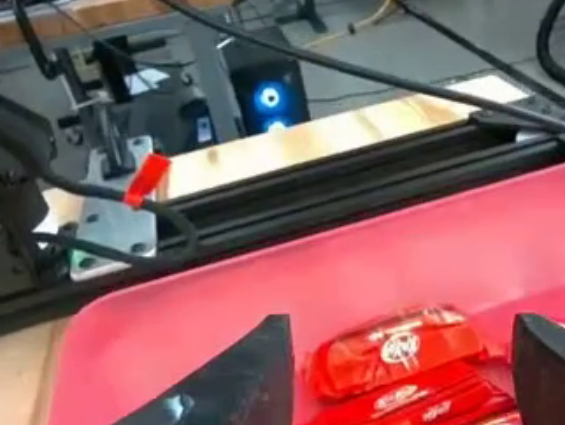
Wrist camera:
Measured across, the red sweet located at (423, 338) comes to 2.9 cm.
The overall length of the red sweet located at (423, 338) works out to 7.9 cm.
